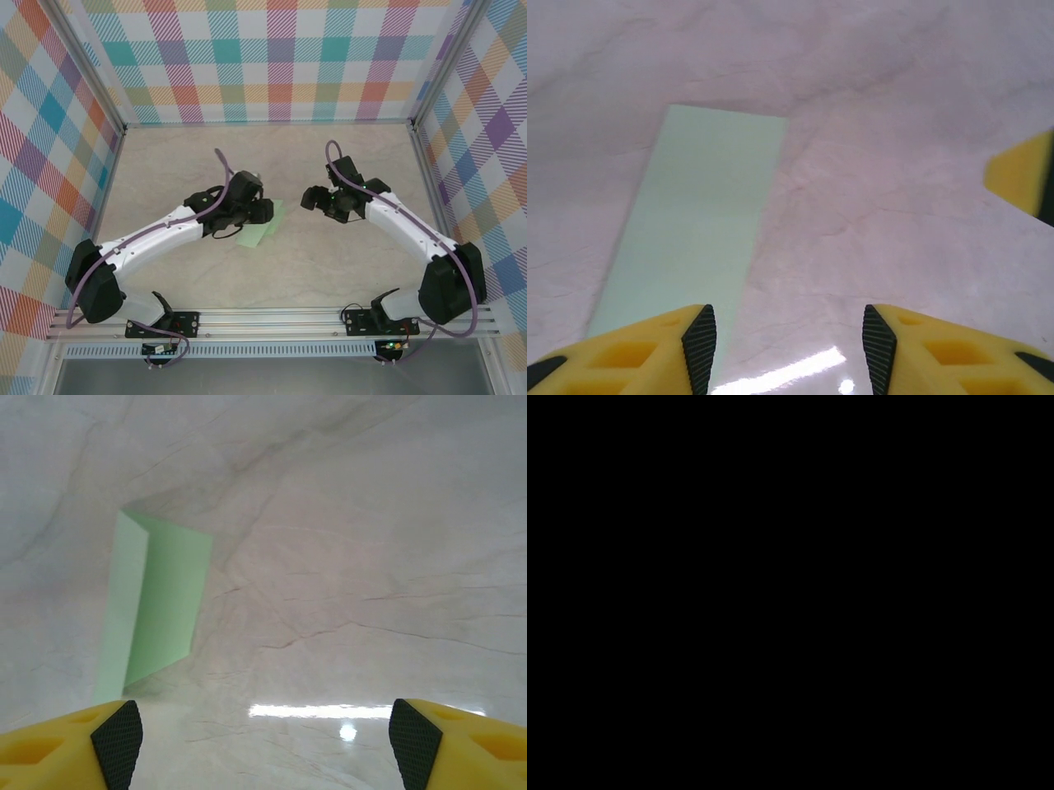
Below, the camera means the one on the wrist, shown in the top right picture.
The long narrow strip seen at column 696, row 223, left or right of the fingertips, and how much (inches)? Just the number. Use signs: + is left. 2.7
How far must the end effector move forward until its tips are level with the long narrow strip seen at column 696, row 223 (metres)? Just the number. 0.147
